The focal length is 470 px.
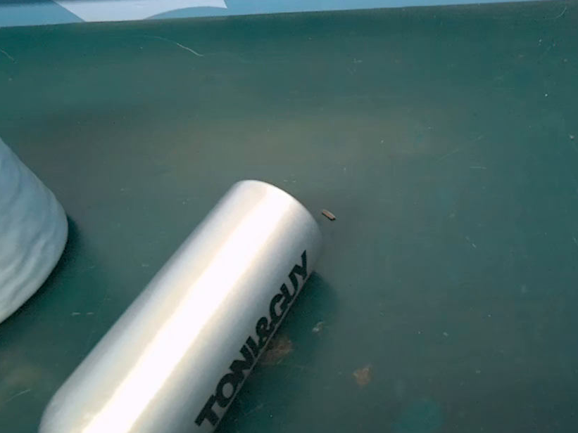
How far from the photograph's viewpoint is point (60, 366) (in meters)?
0.229

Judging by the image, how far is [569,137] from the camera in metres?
0.251

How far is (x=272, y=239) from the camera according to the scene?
7.54 inches

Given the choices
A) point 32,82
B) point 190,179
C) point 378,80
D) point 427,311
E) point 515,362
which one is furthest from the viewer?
point 32,82

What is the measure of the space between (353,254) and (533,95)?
0.163 metres

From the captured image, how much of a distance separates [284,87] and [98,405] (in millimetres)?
228

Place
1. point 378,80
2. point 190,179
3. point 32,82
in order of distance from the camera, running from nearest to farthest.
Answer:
point 190,179 < point 378,80 < point 32,82

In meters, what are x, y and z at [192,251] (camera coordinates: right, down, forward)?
(-0.033, 0.013, 0.195)

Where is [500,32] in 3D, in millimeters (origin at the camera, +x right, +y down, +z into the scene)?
(157, -131, 335)

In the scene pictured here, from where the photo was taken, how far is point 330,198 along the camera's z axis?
0.854 ft

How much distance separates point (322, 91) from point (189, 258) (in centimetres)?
17.3

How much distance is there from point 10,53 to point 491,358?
1.343ft

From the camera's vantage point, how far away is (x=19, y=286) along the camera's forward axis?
0.812 feet

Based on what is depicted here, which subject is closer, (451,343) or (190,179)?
(451,343)

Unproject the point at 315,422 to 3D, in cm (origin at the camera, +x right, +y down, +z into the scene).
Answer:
(1.1, 7.4, 18.1)

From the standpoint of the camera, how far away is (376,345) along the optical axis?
196 millimetres

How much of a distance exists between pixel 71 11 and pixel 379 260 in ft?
1.142

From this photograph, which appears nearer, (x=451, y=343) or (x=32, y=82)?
(x=451, y=343)

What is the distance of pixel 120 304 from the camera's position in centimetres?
24.4

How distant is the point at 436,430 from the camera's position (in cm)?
16.6

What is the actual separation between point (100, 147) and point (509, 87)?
0.256m

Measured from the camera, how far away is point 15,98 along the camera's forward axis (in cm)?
38.6

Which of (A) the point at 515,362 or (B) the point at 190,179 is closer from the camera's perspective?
(A) the point at 515,362
